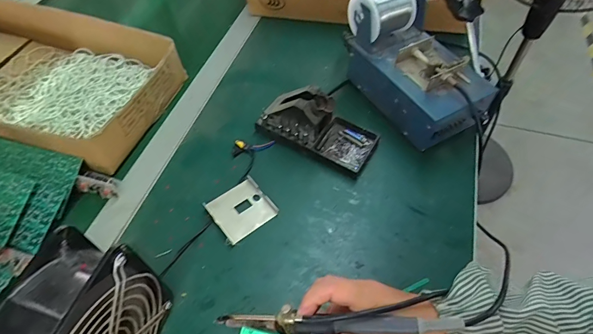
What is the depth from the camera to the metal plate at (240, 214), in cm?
44.5
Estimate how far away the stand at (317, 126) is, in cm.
48.6
